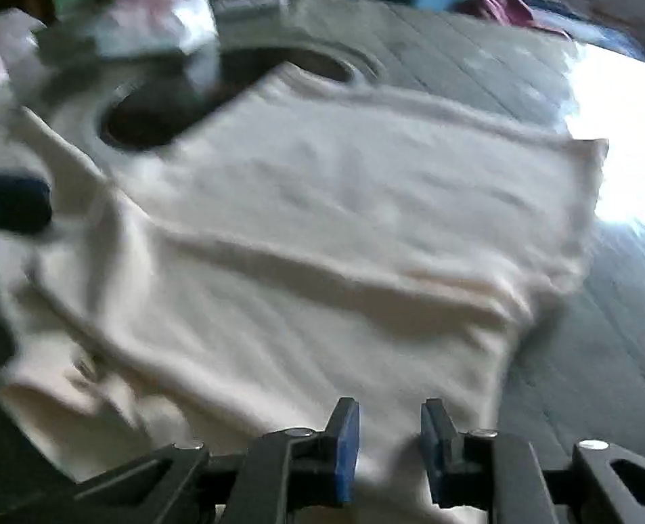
**Question:** From the camera, how far is the surface at x=16, y=271 (centimetres)? Answer in JSON.
**Answer:** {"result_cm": 25.9}

**Question:** How far away does the surface at x=574, y=319 sit from the point where this was shot (centimetres)? Answer in JSON.
**Answer:** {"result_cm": 22.4}

**Question:** Distance, the surface at x=60, y=380 to the surface at x=16, y=271 (centimetres)? Answer in JSON.
**Answer:** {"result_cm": 10.9}

**Question:** which is deeper the surface at x=610, y=394 or the surface at x=537, y=149
Answer in JSON.
**Answer:** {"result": "surface at x=537, y=149"}

**Question:** Estimate how far from the lens the surface at x=604, y=263 is. In centimetres, please. Answer in JSON.
**Answer:** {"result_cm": 25.1}

**Question:** Which one is more in the foreground, the surface at x=226, y=160 or the surface at x=60, y=380? Answer in JSON.
**Answer:** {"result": "surface at x=60, y=380"}

